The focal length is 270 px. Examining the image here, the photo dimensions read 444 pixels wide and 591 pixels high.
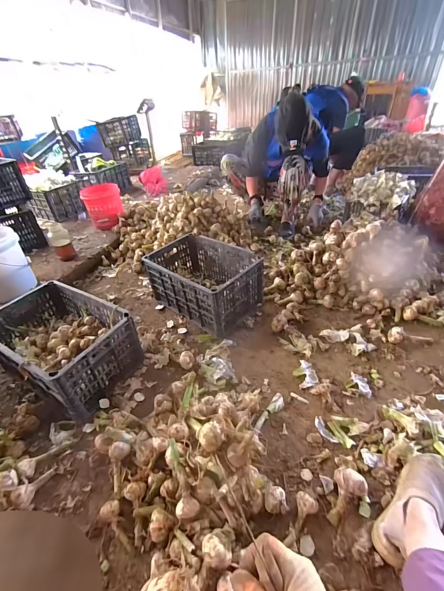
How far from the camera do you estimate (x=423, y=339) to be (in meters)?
0.96

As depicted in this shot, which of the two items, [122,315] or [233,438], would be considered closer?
[233,438]

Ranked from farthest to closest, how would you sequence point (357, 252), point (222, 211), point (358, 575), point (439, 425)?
point (222, 211) > point (357, 252) > point (439, 425) > point (358, 575)

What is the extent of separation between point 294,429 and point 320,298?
587 mm

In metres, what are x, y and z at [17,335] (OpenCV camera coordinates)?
(-0.716, 0.139, 0.939)

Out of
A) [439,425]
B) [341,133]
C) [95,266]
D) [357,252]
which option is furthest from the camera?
[341,133]

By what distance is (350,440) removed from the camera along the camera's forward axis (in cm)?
70.9

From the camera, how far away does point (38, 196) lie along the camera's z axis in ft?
5.85

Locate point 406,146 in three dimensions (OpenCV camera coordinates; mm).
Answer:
(1501, -1211, 2272)

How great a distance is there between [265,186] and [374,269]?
0.99 m

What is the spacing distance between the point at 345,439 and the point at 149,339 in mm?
700

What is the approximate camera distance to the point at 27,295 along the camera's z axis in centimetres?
96.0

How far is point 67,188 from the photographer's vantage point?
1.86m

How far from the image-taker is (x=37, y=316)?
1.00 meters

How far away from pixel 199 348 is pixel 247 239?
789 mm

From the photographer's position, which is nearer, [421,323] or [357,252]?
[421,323]

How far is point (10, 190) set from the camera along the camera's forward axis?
4.970 feet

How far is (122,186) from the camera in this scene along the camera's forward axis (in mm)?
2374

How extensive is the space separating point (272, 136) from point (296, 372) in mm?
1255

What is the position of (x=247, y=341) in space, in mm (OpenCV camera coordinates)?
(97, 175, 1041)

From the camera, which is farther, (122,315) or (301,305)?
(301,305)

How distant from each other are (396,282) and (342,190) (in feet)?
4.24

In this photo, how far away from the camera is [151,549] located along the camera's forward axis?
1.847 feet
